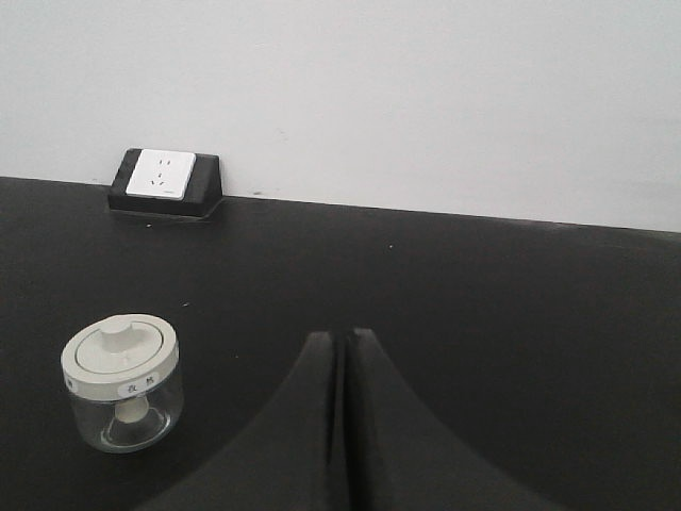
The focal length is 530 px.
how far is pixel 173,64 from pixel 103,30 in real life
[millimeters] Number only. 107
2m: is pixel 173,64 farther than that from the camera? no
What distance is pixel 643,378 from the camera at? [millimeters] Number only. 517
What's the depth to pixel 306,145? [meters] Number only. 0.812
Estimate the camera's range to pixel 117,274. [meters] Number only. 0.641
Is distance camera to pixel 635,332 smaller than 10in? no
